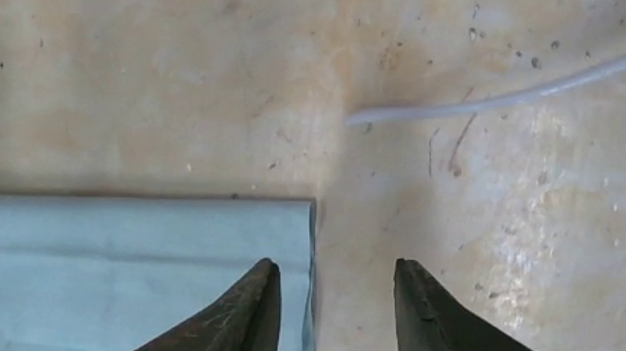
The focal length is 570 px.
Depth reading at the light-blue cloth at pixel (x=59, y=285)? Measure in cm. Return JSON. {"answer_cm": 20}
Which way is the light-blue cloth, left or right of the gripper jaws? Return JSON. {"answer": "left"}
